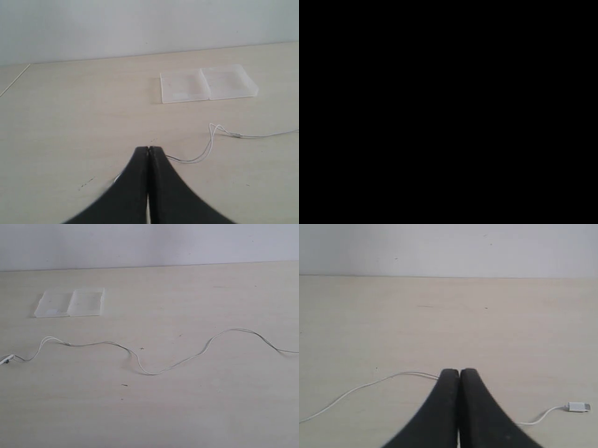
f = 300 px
left or right from the gripper to the white plug at (579,406) = Right
the white plug at (579,406) approach-axis distance ahead of gripper = 20.0 centimeters
the white plug at (579,406) vertical alignment error from the gripper axis, hand camera = Down 16.8 centimeters
